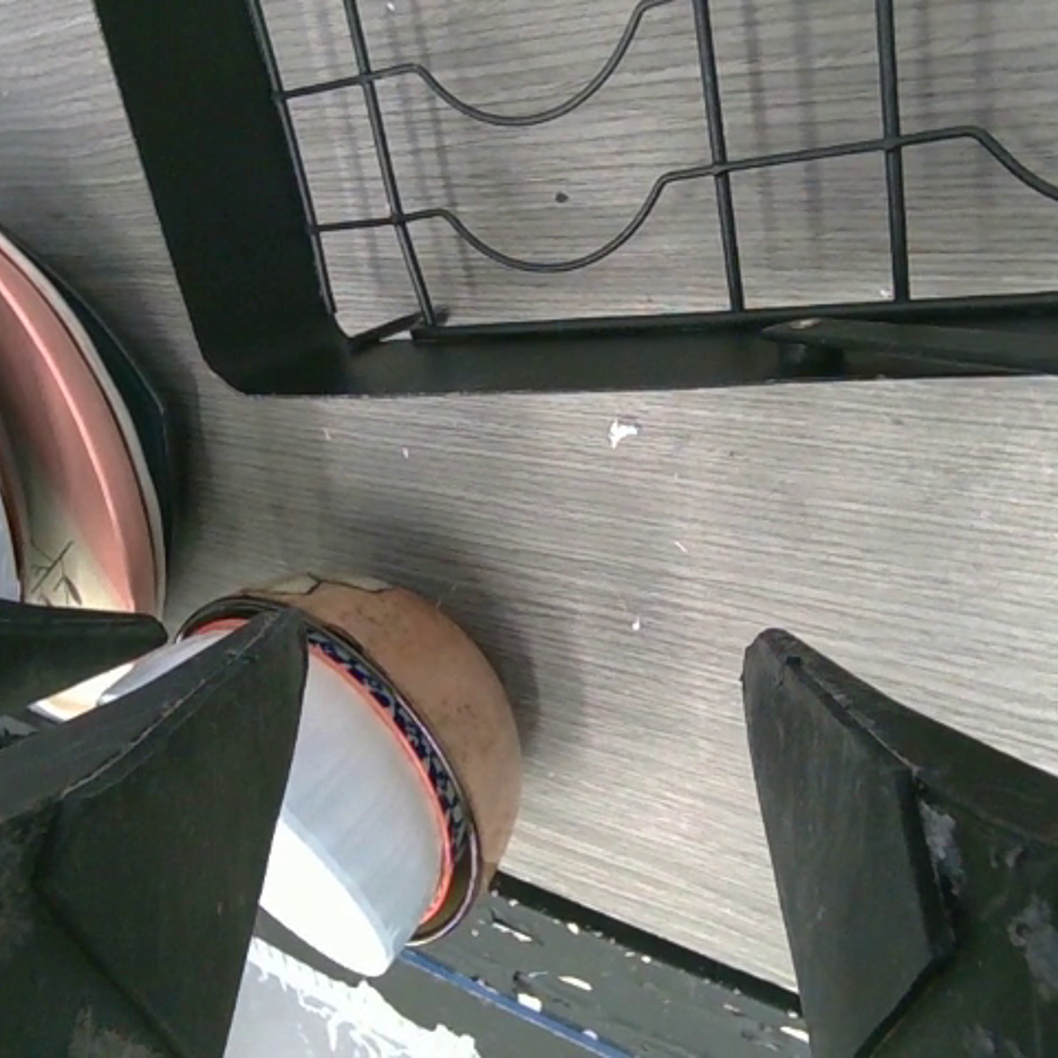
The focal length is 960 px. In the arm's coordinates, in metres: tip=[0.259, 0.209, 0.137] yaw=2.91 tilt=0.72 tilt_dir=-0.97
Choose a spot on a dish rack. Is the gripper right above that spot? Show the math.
Dish rack: at (212, 100)
Spot straight below the gripper: (789, 435)
Gap right in the image ≈ -0.142 m
Gap up in the image ≈ 0.079 m
Image right, in the arm's axes = (cos(yaw), sin(yaw)) = (cos(2.91), sin(2.91)) = (-0.973, 0.230)
Image up, in the arm's axes = (-sin(yaw), cos(yaw)) = (-0.230, -0.973)
Move = gap right × image right + gap up × image up = -0.142 × (-0.973, 0.230) + 0.079 × (-0.230, -0.973) = (0.120, -0.110) m
New position = tip + move = (0.259, 0.209) + (0.120, -0.110) = (0.379, 0.099) m
Length of the move = √(0.120² + (-0.110)²) = 0.163 m
Lined up (within 0.02 m)? 0.163 ≥ 0.02, so no
